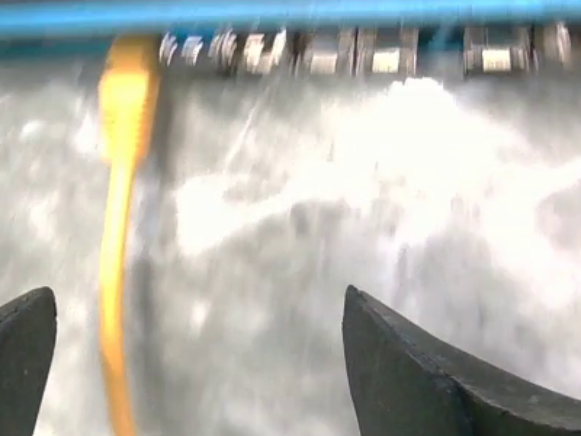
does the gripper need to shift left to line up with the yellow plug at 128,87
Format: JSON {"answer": true}
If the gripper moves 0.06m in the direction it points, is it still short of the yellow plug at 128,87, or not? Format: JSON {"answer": false}
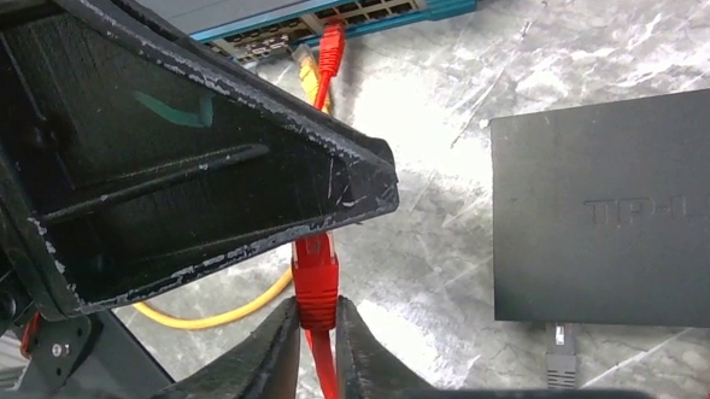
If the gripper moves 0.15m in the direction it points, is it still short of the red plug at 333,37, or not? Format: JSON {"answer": true}
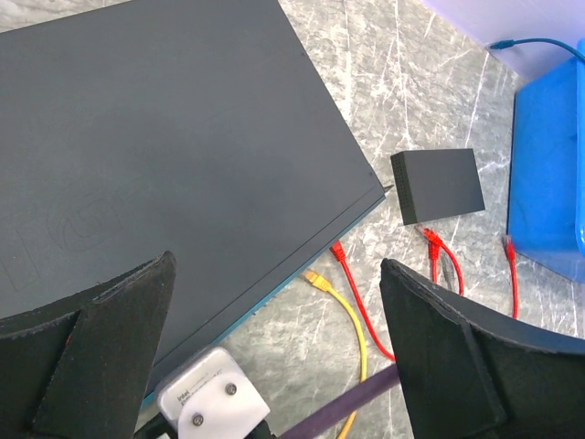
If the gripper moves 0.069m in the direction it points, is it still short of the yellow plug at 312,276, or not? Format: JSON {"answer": true}
